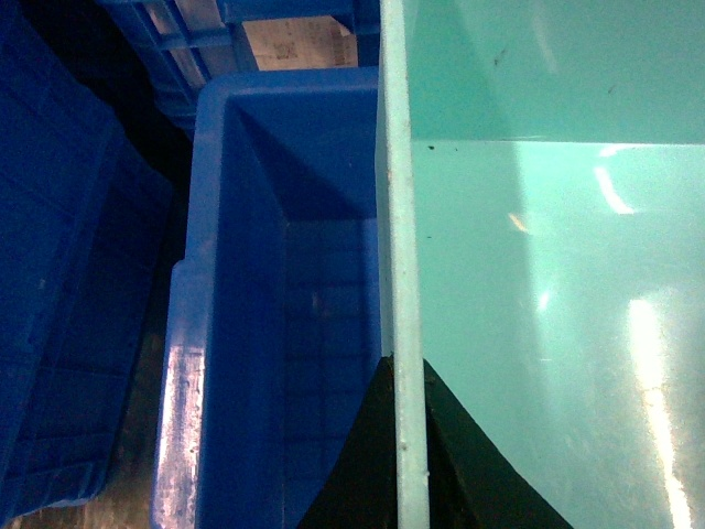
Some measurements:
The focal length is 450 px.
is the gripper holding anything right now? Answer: No held object is visible; only a dark pointed shape shows at the bottom edge, by the green bin's rim.
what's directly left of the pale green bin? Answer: an empty-looking blue bin
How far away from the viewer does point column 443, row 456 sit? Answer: 71 millimeters or so.
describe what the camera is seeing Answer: A top-down view of a blue plastic bin beside a pale green one, with more blue crates around them and a dark pointed shape at the bottom edge.
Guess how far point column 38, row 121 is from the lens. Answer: I'd say 355 millimeters.
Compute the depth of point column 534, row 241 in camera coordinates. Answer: I'd estimate 175 millimeters.
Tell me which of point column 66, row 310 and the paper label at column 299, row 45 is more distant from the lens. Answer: Point column 66, row 310 lies farther out.
